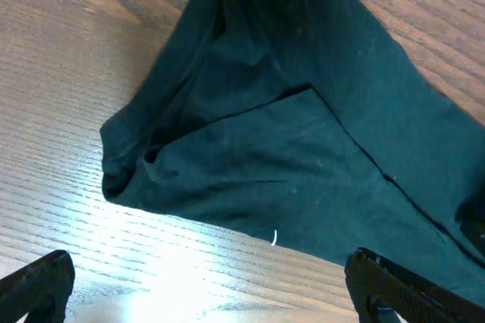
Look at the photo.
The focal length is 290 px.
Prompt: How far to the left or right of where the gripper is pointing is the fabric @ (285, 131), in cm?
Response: 5.4cm to the right

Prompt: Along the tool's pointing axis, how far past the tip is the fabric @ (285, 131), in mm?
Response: ~129mm

